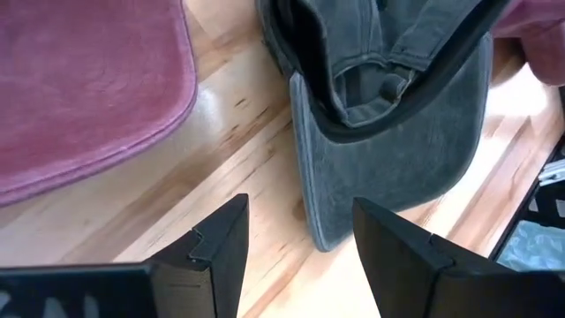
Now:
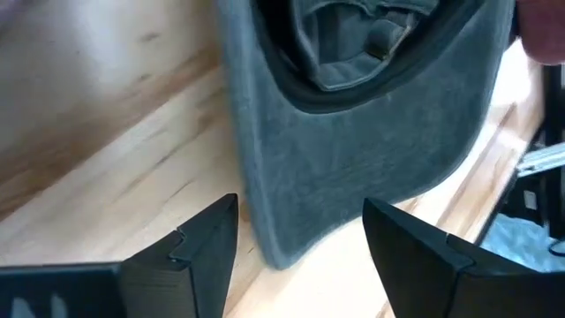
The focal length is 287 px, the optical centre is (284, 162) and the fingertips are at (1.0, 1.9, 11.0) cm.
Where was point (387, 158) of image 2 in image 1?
[402, 173]
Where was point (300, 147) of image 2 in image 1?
[335, 167]
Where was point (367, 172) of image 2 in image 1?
[386, 183]
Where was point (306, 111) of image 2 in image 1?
[339, 142]
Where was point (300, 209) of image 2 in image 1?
[336, 210]
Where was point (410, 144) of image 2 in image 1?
[420, 161]
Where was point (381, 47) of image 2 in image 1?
[392, 94]
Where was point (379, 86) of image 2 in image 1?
[392, 119]
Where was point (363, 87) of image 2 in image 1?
[379, 122]
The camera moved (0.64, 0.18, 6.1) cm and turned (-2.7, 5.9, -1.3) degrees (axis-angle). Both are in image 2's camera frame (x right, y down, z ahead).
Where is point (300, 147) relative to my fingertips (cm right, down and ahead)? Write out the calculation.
Match in image 1: (335, 167)
Lens distortion: small
Corrected for the turn = (335, 167) rotated by (2.7, -5.9, 1.3) degrees = (305, 154)
Disparity in y = 154 - 147 = 7 px, too small to triangulate
Depth by eye ≈ 13.1 cm
Right of the camera = (x - centre x) · depth / focal length = (300 - 284) · 13.1 / 287 = 0.7 cm
Down from the camera = (y - centre y) · depth / focal length = (147 - 162) · 13.1 / 287 = -0.7 cm
From the fingertips = (right, down, depth) - fingertips = (0.7, -0.7, 13.1) - (1.0, 1.9, 11.0) = (-0.3, -2.6, 2.1) cm
Would closing now pinch that exact spot? no
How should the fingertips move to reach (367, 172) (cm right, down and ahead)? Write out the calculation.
Match in image 1: (386, 183)
Lens distortion: small
Corrected for the turn = (386, 183) rotated by (2.7, -5.9, 1.3) degrees = (353, 171)
Disparity in x = 353 - 367 = -14 px
Pixels from centre = 353 - 284 = 69 px
Depth = (focal length · move right - pixels from centre · move ahead) / disparity = (287 · 0.64 - 69 · 6.1) / (-14) = (183.68 - 420.9) / (-14) = -237.22 / (-14) = 16.9 cm
Right of the camera = (x - centre x) · depth / focal length = (367 - 284) · 16.9 / 287 = 4.9 cm
Down from the camera = (y - centre y) · depth / focal length = (172 - 162) · 16.9 / 287 = 0.6 cm
From the fingertips = (right, down, depth) - fingertips = (4.9, 0.6, 16.9) - (1.0, 1.9, 11.0) = (3.9, -1.3, 5.9) cm
Would closing now pinch that exact spot? no
